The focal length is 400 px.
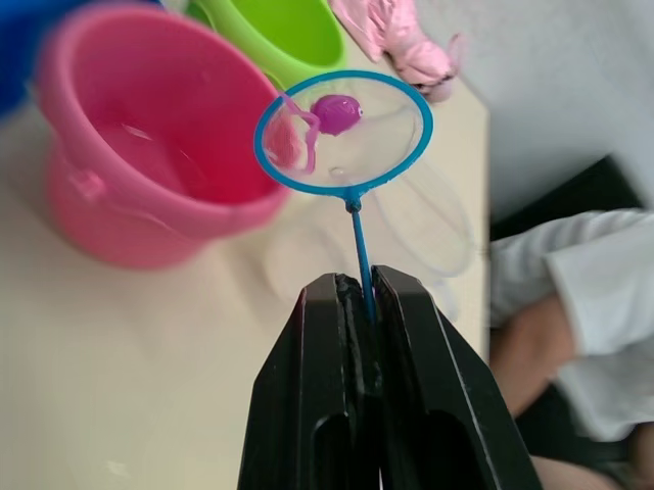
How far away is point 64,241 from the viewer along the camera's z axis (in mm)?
200

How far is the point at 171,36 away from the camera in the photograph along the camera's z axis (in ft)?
0.613

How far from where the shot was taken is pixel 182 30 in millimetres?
186

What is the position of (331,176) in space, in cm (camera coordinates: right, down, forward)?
(0.3, -2.7, 16.2)

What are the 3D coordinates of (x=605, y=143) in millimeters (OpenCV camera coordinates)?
(588, -210, 830)

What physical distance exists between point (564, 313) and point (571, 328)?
2.5 centimetres

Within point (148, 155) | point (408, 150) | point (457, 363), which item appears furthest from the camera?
point (148, 155)

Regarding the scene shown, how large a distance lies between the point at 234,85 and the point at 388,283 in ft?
0.578

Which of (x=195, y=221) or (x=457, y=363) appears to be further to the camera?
(x=195, y=221)

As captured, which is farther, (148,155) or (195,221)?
(148,155)

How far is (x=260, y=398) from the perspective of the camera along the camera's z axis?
62 millimetres

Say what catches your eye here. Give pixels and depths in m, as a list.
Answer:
- pink fish (335, 112): 0.177 m

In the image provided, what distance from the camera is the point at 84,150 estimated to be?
14.0 centimetres

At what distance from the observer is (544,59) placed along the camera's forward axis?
74.4cm

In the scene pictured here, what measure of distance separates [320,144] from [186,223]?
64 millimetres

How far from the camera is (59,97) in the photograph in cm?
13.7

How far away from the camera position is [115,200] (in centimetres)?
15.0

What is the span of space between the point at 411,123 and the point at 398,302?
0.120m
